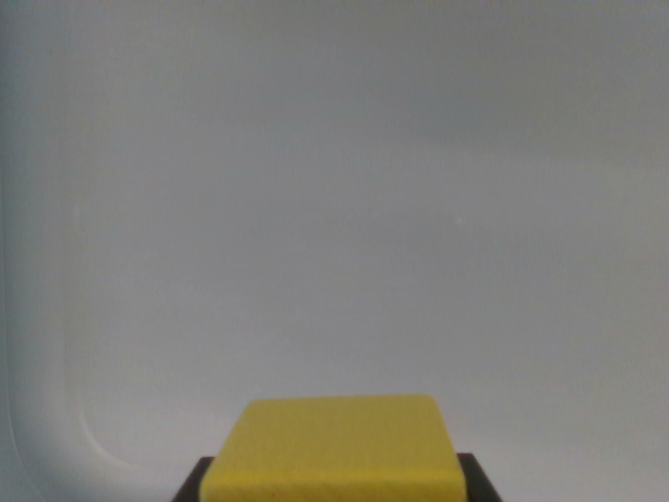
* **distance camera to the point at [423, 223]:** 39.1 centimetres.
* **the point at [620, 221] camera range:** 38.2 centimetres.
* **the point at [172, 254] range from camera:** 40.3 centimetres.
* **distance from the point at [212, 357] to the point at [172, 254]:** 7.0 centimetres.
